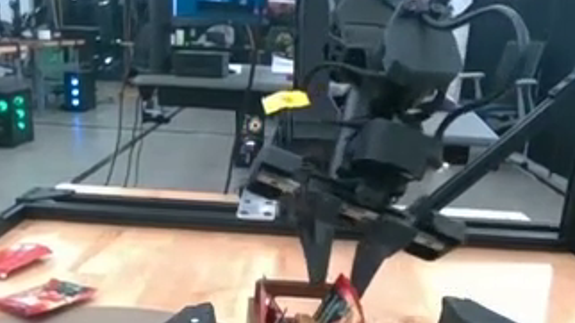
Range to the spot at pixel <233, 25> (inches)? Roughly is fine. Leave out the unit.
Answer: 56
Range to the spot at pixel <436, 270> (inches)? Roughly is fine. Leave out the unit.
Answer: 26
Range to the spot at pixel <333, 195> (inches)? Roughly is fine. Leave out the unit.
Answer: 18
Range to the spot at pixel <425, 254> (inches)? Roughly is fine. Leave out the unit.
Answer: 20
Range to the spot at pixel <18, 15> (inches)? Roughly is fine. Leave out the unit.
Answer: 180
Range to the spot at pixel <547, 236> (inches)? Roughly is fine. Leave out the unit.
Answer: 30
From this vantage point, how far off is the spot at pixel <316, 282> (inches)? Roughly is fine. Leave out the unit.
Answer: 17
